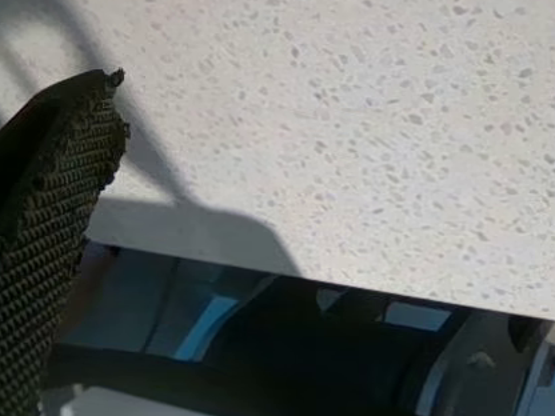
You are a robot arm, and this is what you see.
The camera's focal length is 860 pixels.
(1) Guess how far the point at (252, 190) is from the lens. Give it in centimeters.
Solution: roughly 35.1 centimeters
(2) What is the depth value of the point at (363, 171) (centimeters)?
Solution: roughly 31.0 centimeters
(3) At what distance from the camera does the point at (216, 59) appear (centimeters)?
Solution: roughly 30.4 centimeters
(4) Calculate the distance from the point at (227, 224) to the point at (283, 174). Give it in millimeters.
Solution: roughly 54 millimeters
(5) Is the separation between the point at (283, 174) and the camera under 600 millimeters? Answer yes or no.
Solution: yes
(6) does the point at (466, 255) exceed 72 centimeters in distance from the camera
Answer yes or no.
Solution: no
